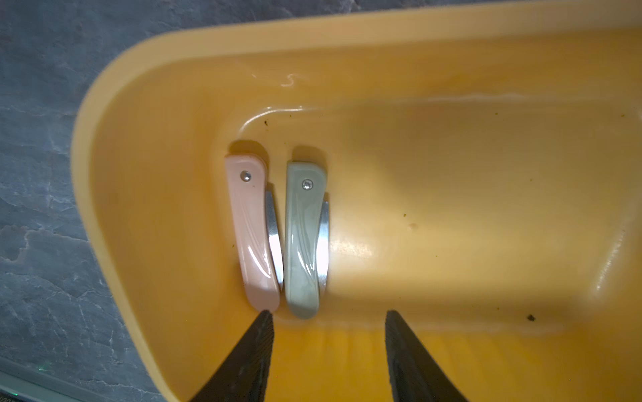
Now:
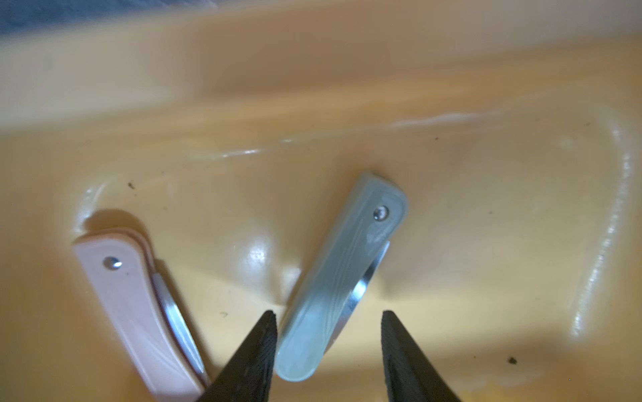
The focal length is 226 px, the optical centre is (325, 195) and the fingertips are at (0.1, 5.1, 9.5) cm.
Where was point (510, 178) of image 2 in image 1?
[551, 153]
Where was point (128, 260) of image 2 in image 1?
[256, 176]
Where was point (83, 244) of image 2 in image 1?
[232, 158]
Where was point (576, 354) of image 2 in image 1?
[590, 317]
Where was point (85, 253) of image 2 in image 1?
[231, 165]
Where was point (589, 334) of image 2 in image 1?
[602, 302]
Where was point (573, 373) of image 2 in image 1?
[585, 332]
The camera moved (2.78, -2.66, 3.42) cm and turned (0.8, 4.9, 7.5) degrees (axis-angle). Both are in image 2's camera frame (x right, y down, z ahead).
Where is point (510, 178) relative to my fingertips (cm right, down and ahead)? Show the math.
Match in image 1: (551, 153)
Lens distortion: small
Without the rotation = (551, 153) rotated by (-0.8, -4.9, -7.5) degrees = (508, 134)
Parallax in y = 134 - 178 = -44 px
Pixels from centre = 134 - 195 = -61 px
Depth = (focal length · move down - pixels from centre · move ahead) / parallax = (226 · (-2.66) - (-61) · 3.42) / (-44) = (-601.16 - (-208.62)) / (-44) = -392.54 / (-44) = 8.9 cm
Right of the camera = (x - centre x) · depth / focal length = (510 - 325) · 8.9 / 226 = 7.3 cm
Down from the camera = (y - centre y) · depth / focal length = (178 - 195) · 8.9 / 226 = -0.7 cm
From the fingertips = (right, down, depth) - fingertips = (7.3, -0.7, 8.9) - (0.1, 5.1, 9.5) = (7.2, -5.8, -0.6) cm
If I closed now, would that point be between the fingertips? no
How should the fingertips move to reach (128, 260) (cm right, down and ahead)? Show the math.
Match in image 1: (256, 176)
Lens distortion: small
Without the rotation = (256, 176) rotated by (-0.8, -4.9, -7.5) degrees = (233, 189)
Parallax in x = 233 - 128 = 105 px
Pixels from centre = 233 - 325 = -92 px
Depth = (focal length · move right - pixels from centre · move ahead) / parallax = (226 · 2.78 - (-92) · 3.42) / 105 = (628.28 - (-314.64)) / 105 = 942.92 / 105 = 9.0 cm
Right of the camera ≈ -7.9 cm
Down from the camera ≈ 2.4 cm
From the fingertips = (right, down, depth) - fingertips = (-7.9, 2.4, 9.0) - (0.1, 5.1, 9.5) = (-8.0, -2.7, -0.5) cm
If I closed now, would that point be between the fingertips? no
